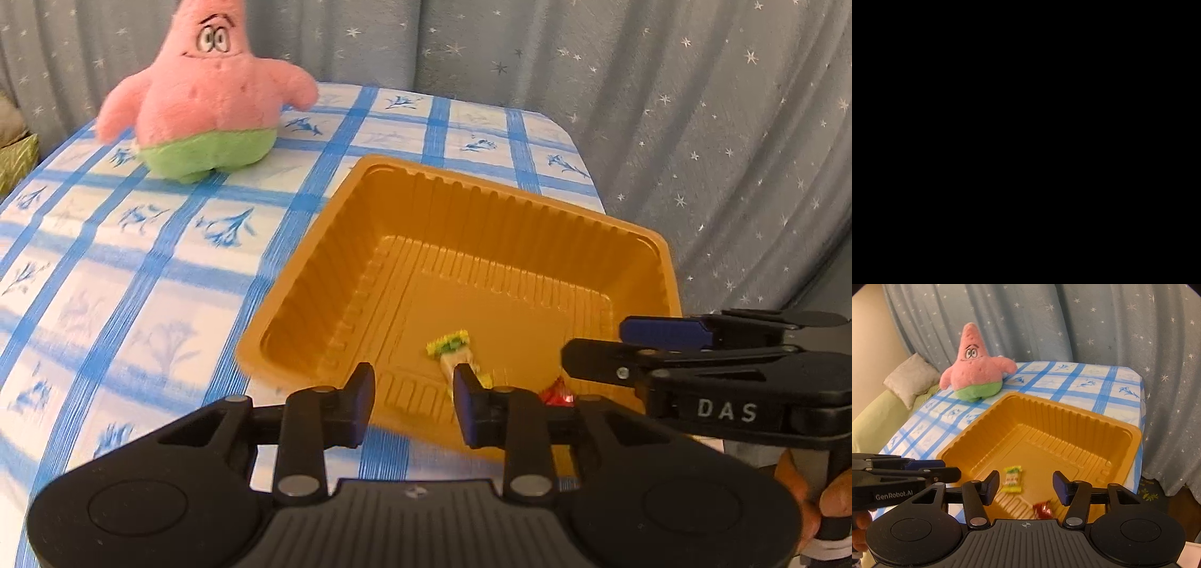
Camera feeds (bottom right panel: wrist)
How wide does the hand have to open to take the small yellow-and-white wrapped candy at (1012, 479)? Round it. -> approximately 3 cm
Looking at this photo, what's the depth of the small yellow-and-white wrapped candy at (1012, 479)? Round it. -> approximately 26 cm
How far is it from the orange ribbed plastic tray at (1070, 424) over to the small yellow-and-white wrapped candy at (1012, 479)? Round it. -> approximately 13 cm
